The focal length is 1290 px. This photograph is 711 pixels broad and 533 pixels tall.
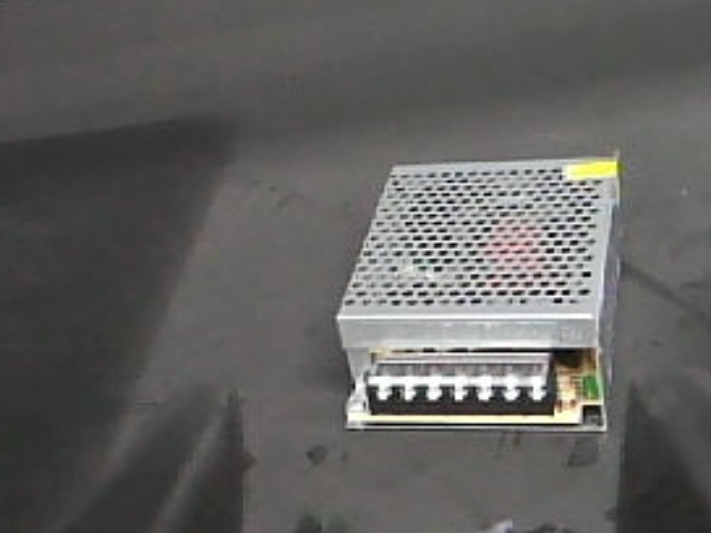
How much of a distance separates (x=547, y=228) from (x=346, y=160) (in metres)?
0.176

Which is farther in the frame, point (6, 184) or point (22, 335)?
point (6, 184)

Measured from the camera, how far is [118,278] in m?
0.600

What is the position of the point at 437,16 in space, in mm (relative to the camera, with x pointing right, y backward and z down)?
(50, -778, -153)

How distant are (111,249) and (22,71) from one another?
248 mm

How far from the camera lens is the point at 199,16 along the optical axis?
846 millimetres

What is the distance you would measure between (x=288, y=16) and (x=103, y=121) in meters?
0.148

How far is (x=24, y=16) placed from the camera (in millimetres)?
902

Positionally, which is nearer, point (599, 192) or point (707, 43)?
point (599, 192)

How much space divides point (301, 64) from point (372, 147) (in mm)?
121

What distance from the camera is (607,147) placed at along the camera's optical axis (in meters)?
0.615

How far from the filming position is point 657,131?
2.027 feet

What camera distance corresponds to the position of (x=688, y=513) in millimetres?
97

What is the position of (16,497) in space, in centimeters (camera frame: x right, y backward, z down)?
(-12.3, -49.1, 8.3)

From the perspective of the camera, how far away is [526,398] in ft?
1.508

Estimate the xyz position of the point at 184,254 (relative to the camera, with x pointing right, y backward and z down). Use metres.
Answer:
(-0.079, -0.607, -0.006)

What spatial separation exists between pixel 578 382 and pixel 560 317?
1.03 inches

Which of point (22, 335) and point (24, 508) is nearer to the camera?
point (24, 508)

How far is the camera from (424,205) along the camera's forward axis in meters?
0.529

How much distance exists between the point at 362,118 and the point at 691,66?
0.582 ft

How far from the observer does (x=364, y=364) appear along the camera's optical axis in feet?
1.581

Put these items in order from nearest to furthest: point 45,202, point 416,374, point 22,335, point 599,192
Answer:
point 416,374
point 599,192
point 22,335
point 45,202

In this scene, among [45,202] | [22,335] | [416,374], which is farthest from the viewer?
[45,202]
